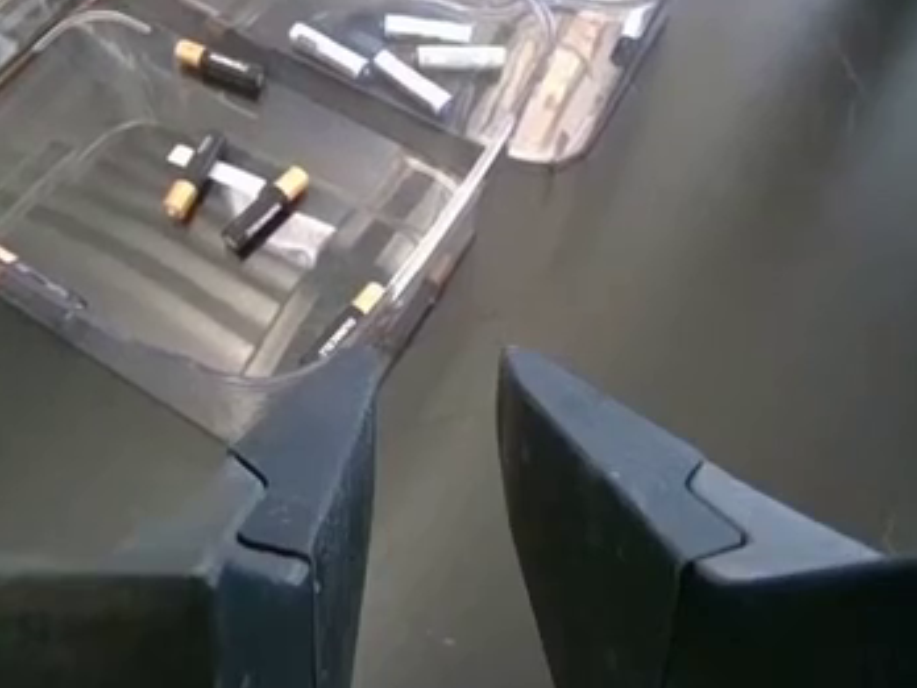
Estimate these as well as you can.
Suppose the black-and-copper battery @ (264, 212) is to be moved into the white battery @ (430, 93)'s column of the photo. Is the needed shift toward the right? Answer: Yes.
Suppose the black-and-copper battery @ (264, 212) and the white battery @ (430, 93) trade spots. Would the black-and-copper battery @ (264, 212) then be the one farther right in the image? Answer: Yes.
